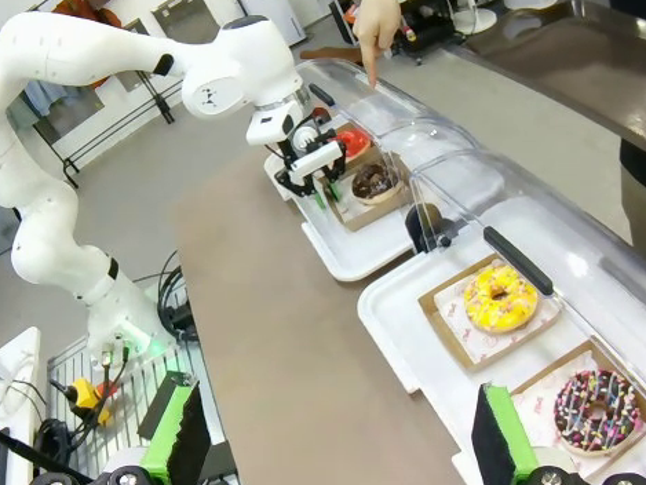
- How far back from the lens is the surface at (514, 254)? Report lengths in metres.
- ~0.420 metres.
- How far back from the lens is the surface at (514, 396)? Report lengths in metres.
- ~0.516 metres.
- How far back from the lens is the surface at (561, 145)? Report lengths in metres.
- ~2.009 metres.
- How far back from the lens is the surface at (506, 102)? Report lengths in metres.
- ~2.379 metres.
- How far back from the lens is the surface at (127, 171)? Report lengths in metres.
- ~3.568 metres.
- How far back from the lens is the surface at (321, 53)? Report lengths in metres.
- ~3.647 metres.
